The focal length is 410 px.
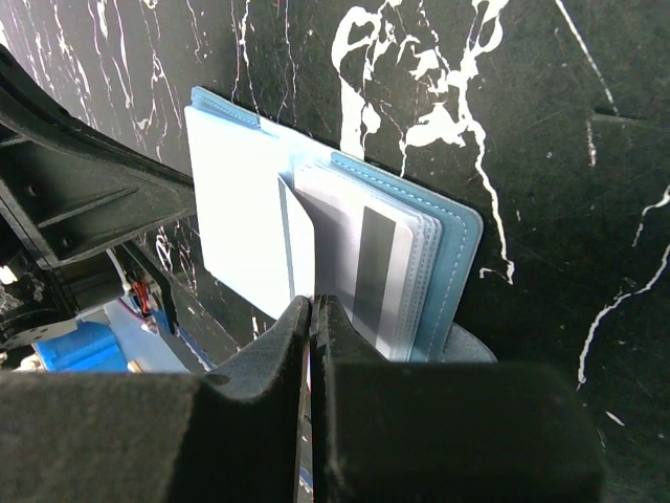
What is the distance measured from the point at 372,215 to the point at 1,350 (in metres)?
0.402

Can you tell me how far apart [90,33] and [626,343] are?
1.123ft

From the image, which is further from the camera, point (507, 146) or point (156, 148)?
point (156, 148)

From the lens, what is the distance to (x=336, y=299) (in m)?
0.142

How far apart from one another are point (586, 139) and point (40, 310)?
41.5cm

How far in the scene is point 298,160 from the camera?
15.7cm

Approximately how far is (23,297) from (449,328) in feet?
1.220

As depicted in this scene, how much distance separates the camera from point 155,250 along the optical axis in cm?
35.6

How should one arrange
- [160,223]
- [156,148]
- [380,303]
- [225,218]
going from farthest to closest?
[156,148]
[160,223]
[225,218]
[380,303]

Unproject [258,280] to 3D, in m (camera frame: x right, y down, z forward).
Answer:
(-0.039, 0.012, 0.206)

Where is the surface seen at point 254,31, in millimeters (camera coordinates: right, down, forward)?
(-30, -84, 153)

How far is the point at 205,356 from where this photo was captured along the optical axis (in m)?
0.365

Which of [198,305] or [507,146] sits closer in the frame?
[507,146]

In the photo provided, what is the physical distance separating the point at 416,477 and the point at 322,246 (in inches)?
5.00

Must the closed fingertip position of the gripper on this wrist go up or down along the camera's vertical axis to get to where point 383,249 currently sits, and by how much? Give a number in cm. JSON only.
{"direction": "up", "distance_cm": 1.9}

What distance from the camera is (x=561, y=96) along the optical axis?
0.088 metres

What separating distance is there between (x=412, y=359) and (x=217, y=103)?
14.1 cm

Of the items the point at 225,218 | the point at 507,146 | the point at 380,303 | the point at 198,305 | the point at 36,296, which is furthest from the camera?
the point at 36,296

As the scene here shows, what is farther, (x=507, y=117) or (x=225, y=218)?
(x=225, y=218)

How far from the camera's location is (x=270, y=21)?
0.475ft

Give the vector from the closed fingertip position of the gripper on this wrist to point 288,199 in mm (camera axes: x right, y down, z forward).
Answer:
(-11, -39, 19)

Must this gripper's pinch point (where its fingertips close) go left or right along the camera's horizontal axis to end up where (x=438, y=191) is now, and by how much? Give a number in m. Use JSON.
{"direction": "right", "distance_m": 0.038}

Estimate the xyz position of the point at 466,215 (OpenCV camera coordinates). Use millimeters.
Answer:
(36, -11, 113)

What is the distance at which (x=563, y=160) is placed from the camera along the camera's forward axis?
9.2 cm

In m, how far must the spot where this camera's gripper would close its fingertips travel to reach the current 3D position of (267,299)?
0.063

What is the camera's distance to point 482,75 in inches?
3.88

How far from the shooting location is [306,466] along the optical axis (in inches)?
10.95
